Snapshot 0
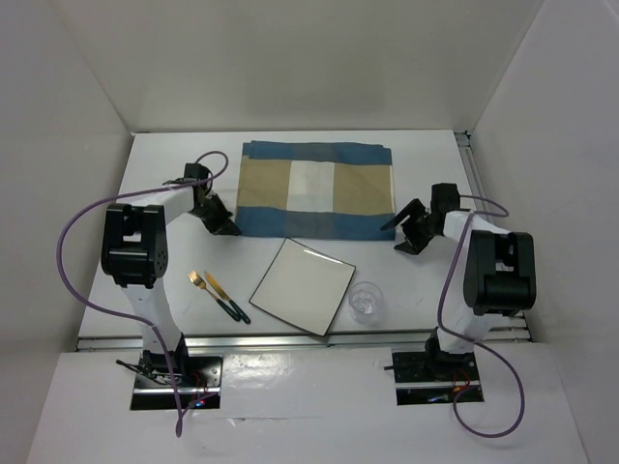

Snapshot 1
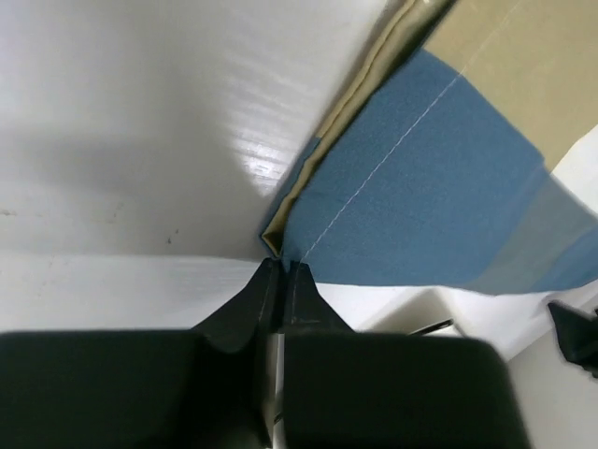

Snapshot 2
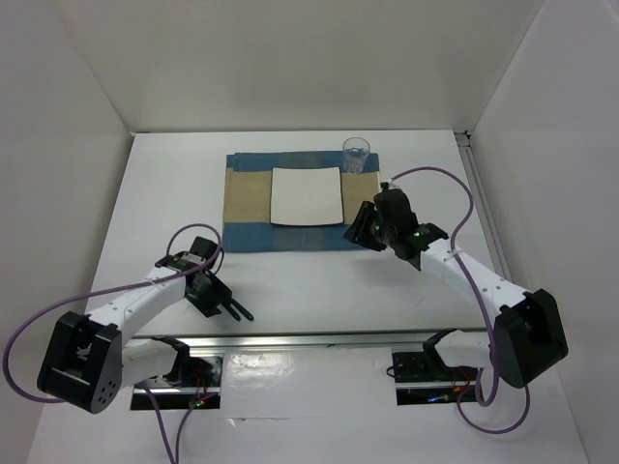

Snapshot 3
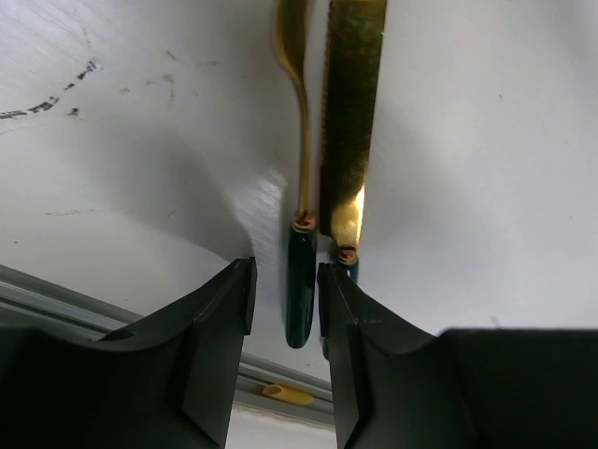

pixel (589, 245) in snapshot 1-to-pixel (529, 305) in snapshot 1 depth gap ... 108 millimetres
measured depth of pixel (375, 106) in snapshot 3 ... 113 millimetres
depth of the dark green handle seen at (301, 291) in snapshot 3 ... 155 millimetres
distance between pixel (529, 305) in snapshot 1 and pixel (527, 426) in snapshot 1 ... 479 millimetres
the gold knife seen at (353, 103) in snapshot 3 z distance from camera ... 110 millimetres
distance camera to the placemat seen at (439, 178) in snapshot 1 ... 160 millimetres
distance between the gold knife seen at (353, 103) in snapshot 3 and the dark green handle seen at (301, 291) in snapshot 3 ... 80 millimetres
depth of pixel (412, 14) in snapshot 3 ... 97 millimetres
